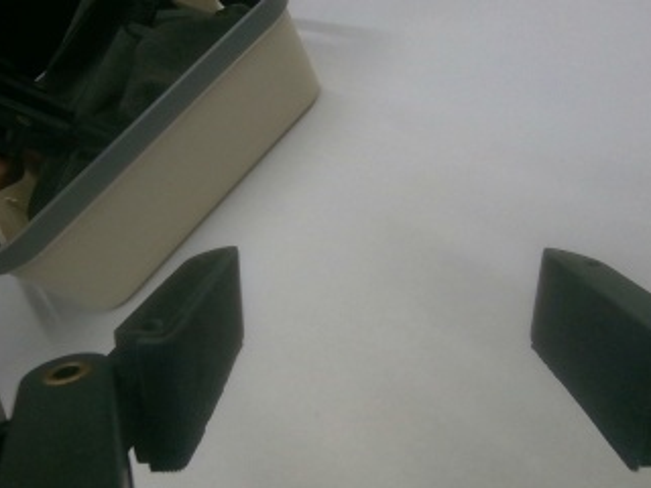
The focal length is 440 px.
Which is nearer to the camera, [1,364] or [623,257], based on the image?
[623,257]

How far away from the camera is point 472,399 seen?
194 mm

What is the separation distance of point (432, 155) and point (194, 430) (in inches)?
9.50

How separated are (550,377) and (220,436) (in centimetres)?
16.6

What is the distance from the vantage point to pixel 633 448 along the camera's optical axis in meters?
0.069

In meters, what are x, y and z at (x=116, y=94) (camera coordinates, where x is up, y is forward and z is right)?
(0.104, 0.314, -0.145)

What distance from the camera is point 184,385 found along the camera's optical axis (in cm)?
7.1

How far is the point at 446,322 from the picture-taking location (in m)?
0.218

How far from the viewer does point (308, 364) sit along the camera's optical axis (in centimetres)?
23.7

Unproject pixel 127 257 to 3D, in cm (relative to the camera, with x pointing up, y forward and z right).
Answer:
(-0.9, 30.1, -13.2)

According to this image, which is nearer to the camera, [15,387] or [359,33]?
[15,387]

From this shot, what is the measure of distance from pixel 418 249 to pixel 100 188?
190 mm

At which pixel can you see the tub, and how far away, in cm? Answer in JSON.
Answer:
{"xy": [169, 171], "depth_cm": 29.6}

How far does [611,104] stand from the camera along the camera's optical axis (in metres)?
0.247

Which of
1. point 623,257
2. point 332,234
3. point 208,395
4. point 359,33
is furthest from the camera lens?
point 359,33

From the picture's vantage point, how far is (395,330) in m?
0.227

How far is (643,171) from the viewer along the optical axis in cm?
21.7

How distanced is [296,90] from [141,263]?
170 mm
